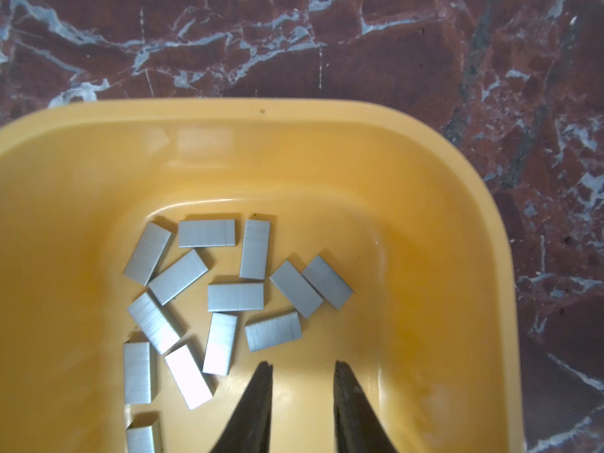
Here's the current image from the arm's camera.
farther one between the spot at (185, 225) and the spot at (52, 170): the spot at (185, 225)
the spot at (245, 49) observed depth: 0.138 meters
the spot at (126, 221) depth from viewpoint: 0.120 meters
